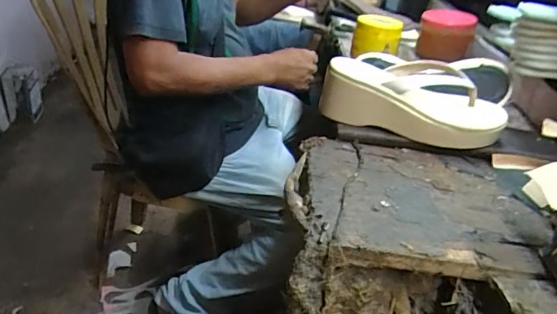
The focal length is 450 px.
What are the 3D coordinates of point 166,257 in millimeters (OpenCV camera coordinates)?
(-339, 302, 1361)

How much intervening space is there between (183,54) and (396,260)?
56.3cm

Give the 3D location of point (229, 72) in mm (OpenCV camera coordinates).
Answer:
(-95, -165, 876)

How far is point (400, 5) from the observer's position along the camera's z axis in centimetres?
132.6

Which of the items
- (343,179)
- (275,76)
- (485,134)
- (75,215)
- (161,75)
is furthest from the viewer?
(75,215)

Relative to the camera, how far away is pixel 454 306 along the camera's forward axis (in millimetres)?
438

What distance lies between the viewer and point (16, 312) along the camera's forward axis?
1.198 metres

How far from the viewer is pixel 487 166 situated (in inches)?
24.14

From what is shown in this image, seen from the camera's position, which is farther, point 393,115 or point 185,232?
point 185,232

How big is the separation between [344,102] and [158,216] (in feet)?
3.696

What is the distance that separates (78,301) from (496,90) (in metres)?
1.163

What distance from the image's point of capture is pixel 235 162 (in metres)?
0.968

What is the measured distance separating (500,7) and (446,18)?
281 mm

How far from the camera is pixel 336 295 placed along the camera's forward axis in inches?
17.46

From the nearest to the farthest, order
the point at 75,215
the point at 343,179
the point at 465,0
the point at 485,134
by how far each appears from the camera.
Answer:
1. the point at 343,179
2. the point at 485,134
3. the point at 465,0
4. the point at 75,215

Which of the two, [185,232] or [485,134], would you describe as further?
[185,232]

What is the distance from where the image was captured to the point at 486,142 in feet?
2.024

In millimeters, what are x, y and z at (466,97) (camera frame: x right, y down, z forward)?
(271, -85, 651)

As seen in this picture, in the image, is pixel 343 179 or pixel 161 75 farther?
pixel 161 75

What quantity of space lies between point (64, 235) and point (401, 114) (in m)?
1.305

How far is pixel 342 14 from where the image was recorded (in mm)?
1358

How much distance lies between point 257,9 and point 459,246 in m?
0.861

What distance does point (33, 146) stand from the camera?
6.212 feet
